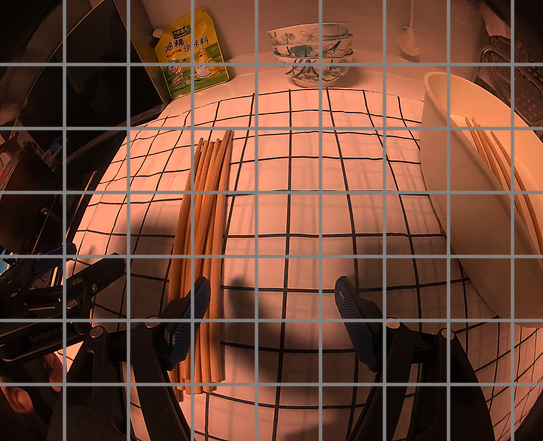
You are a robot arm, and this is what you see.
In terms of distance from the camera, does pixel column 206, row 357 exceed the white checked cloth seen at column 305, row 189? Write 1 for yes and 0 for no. 0
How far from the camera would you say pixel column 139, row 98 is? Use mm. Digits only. 282
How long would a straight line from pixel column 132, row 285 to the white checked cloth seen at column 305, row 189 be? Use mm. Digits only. 169
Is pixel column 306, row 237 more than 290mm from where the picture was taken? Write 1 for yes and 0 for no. 0
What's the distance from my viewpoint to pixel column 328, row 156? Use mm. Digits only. 177
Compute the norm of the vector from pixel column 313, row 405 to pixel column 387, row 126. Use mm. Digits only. 266
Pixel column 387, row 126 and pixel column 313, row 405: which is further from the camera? pixel column 387, row 126
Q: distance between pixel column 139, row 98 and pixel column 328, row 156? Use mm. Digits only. 376
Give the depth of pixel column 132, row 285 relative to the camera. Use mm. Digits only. 148
